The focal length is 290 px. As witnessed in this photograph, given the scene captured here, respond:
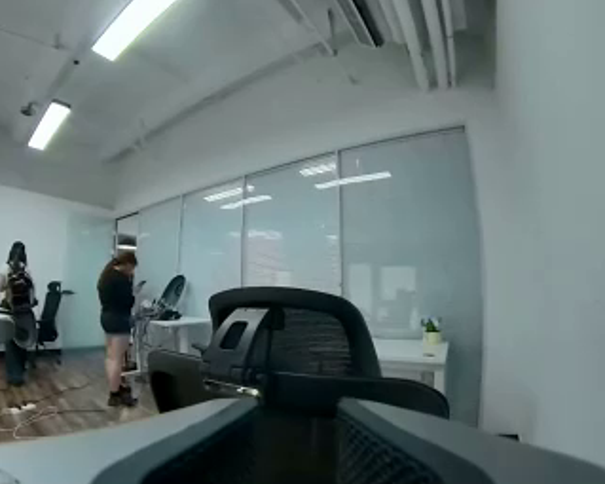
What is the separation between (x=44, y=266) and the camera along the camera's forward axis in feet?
11.158

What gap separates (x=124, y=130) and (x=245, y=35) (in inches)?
93.40

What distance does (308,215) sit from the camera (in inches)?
98.12

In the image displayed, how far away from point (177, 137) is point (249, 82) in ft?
4.375

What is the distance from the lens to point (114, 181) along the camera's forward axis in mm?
4469

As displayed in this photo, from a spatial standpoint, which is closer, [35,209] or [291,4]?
[291,4]

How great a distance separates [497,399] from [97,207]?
563.4 cm

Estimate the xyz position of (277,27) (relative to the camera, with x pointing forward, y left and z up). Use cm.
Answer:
(223.0, 21.0, 189.0)

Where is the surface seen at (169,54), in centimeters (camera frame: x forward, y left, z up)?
(239.4, 126.7, 183.7)

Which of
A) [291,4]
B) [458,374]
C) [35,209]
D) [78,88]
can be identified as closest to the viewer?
[458,374]

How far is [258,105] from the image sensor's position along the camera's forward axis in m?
2.973

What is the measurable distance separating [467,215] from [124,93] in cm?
365.8

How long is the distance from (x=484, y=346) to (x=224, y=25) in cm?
321.7

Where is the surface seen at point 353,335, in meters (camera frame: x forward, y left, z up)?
(0.411, -0.077, -0.138)

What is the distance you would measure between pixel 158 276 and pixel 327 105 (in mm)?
2892

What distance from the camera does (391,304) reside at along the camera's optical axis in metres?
2.017

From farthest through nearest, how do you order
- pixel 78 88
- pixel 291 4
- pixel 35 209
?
pixel 35 209 > pixel 78 88 > pixel 291 4

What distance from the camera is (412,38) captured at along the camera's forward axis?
1.593 m

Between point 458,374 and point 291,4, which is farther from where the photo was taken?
point 291,4

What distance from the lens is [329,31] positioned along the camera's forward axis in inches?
82.26

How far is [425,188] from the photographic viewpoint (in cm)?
200.7

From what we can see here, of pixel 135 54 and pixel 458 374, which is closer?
pixel 458 374

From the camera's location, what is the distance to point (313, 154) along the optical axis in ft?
8.293
